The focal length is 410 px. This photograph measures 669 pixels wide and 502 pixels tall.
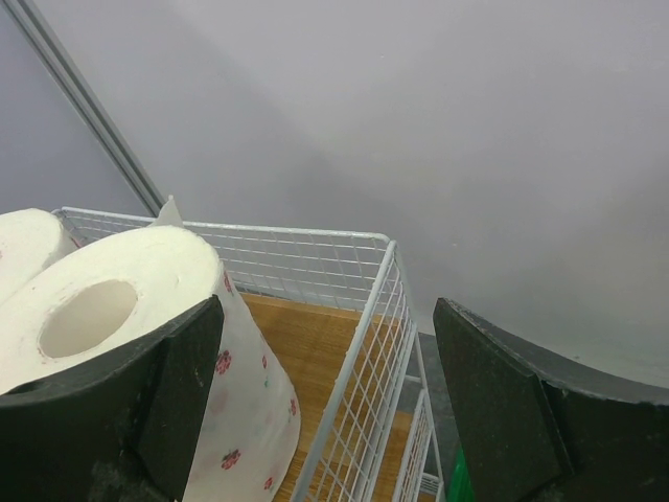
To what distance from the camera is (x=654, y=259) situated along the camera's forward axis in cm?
46.7

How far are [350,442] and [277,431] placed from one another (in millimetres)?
44

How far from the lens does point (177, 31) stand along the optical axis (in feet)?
1.760

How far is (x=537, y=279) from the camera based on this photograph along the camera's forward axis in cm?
56.9

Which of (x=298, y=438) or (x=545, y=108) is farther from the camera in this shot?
(x=545, y=108)

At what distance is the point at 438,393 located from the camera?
64.4cm

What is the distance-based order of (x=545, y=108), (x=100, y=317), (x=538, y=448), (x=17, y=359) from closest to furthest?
(x=538, y=448) → (x=17, y=359) → (x=100, y=317) → (x=545, y=108)

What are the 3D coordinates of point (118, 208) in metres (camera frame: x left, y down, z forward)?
(0.415, -0.084, 0.787)

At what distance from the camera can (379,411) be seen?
0.751ft

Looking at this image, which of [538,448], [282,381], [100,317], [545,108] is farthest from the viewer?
[545,108]

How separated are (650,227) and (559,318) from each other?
0.204 metres

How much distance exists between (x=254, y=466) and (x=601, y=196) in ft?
1.470

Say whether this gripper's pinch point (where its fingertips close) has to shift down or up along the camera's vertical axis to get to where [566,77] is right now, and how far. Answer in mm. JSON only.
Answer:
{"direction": "up", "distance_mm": 184}

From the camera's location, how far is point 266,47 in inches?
19.55

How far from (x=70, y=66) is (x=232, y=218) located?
0.359m

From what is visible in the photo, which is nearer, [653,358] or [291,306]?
[291,306]

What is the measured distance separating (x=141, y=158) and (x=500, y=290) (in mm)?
682

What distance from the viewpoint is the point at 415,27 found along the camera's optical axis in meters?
0.407

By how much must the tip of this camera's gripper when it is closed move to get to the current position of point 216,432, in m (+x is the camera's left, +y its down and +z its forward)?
(0.043, 0.049, 0.007)

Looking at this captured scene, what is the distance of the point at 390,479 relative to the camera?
28.4cm

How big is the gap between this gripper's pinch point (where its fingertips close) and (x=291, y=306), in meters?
0.149

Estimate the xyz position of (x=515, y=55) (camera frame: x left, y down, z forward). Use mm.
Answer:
(-174, -186, 384)

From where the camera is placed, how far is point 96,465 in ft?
0.232

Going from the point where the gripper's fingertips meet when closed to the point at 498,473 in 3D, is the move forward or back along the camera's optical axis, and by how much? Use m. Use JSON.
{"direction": "back", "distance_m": 0.054}

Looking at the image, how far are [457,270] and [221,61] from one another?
1.474 feet

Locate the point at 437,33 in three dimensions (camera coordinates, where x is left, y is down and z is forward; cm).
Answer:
(-10.4, -21.6, 40.2)

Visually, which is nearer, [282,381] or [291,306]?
[282,381]
